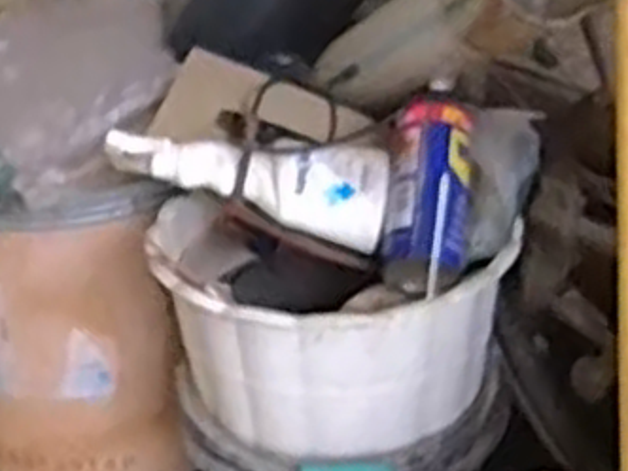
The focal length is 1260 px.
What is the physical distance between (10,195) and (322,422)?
1.285 ft

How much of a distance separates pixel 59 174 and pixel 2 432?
13.37 inches

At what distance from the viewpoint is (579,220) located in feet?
3.69

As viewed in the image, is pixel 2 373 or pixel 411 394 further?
pixel 2 373

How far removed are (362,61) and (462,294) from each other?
255 mm

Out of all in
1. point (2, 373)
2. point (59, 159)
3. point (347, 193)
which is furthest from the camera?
point (2, 373)

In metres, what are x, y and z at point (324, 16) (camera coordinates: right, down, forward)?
(0.010, -0.217, 1.235)

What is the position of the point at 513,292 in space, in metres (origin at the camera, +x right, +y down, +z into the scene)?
(0.179, 0.051, 1.144)

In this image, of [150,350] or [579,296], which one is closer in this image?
[579,296]

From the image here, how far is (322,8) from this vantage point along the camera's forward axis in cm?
122.8

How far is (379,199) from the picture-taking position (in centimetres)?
106.7

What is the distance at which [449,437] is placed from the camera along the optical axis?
109.7 cm

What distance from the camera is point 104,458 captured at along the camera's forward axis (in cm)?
138.7

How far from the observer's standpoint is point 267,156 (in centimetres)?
108.0

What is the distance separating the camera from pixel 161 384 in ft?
4.39

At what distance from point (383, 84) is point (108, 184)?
0.29 m

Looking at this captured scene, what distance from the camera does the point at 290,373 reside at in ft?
3.37

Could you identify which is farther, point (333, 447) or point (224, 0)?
point (224, 0)

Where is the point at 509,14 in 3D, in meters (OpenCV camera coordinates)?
(0.144, -0.163, 0.926)

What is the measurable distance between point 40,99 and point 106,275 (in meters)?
0.19

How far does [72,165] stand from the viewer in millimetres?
1222

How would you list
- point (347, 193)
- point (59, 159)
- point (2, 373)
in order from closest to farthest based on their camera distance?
point (347, 193) → point (59, 159) → point (2, 373)

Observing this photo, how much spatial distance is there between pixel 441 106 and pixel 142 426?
1.710ft
